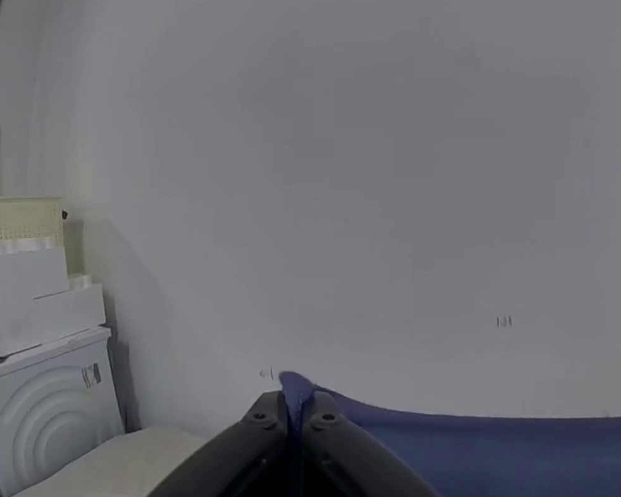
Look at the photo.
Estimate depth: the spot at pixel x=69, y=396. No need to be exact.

about 931 mm

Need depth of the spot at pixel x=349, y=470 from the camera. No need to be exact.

about 69 mm

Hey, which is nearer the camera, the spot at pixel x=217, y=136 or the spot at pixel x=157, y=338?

the spot at pixel x=217, y=136

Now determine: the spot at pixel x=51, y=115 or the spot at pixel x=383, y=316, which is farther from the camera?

the spot at pixel x=51, y=115

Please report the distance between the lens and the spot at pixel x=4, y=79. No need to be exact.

about 1250 mm

